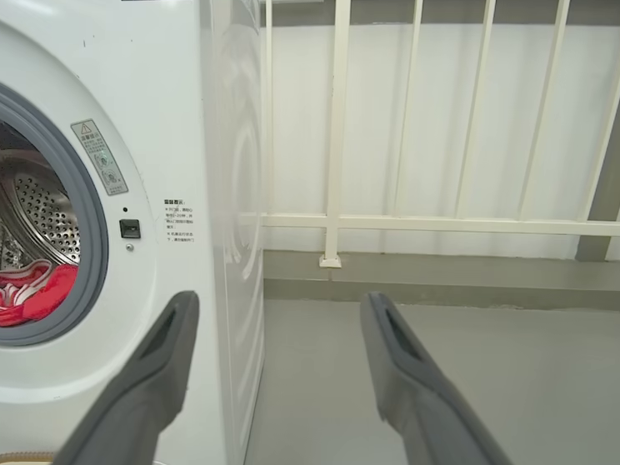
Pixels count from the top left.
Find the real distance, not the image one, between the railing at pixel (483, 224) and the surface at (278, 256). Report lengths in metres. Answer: 0.715
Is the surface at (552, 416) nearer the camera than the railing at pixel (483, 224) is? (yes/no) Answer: yes
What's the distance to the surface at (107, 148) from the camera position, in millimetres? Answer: 426
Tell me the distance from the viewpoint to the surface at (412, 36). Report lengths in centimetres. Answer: 135.1
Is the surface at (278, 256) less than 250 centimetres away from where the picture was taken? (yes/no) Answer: yes
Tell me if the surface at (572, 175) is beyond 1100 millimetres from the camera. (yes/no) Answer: yes
